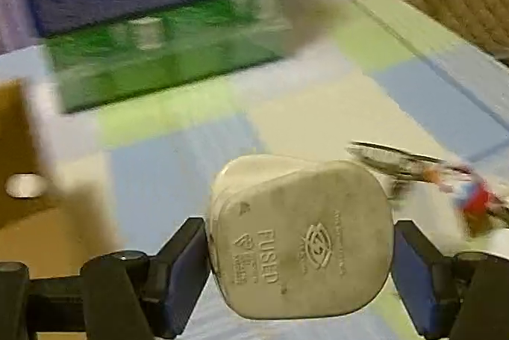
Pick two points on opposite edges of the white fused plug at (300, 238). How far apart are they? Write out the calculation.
Physical size ≈ 4.2 cm
Opposite edges: (300, 158), (300, 319)
Size in pixels = 319 - 158 = 161 px
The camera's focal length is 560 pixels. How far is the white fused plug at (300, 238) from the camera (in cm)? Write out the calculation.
Distance from the camera = focal length · physical size / size in pixels = 560 · 4.2 / 161 = 14.6 cm
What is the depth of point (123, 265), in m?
0.099
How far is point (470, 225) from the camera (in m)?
0.398
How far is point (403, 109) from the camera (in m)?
0.561
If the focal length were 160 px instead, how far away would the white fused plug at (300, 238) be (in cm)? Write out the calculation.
Distance from the camera = focal length · physical size / size in pixels = 160 · 4.2 / 161 = 4.2 cm
